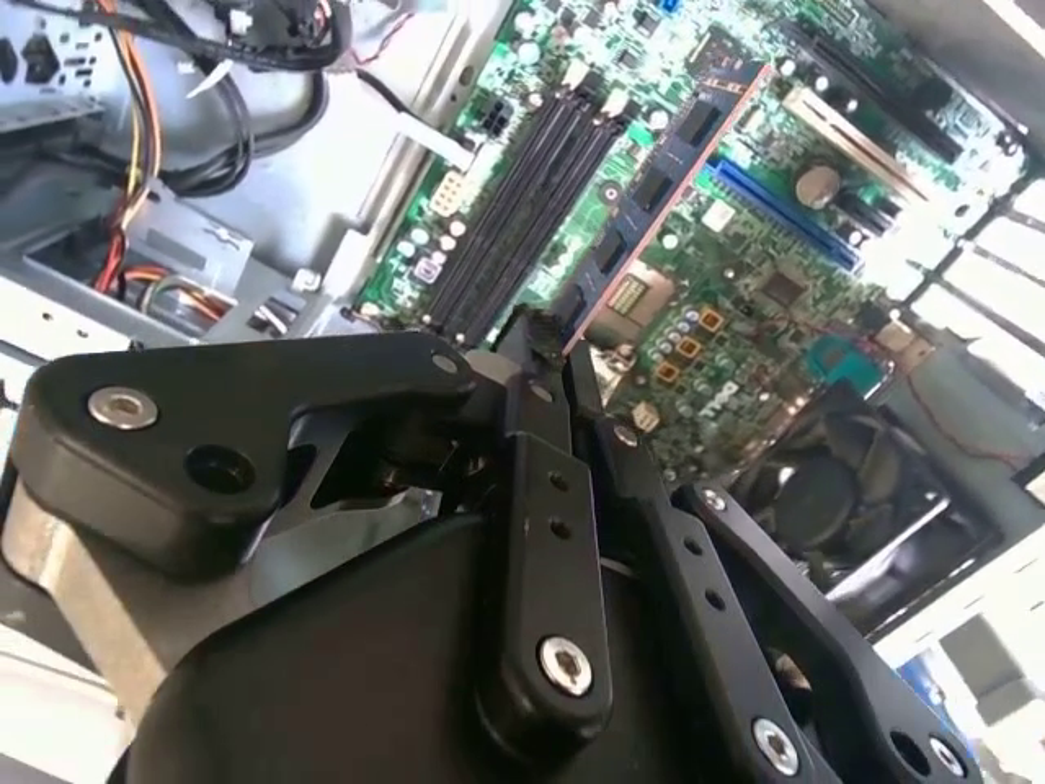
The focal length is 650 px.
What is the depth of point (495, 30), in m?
0.289
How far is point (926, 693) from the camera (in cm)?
38.4
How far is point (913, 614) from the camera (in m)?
0.239
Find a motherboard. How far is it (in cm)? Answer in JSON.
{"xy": [742, 151], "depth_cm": 30.4}
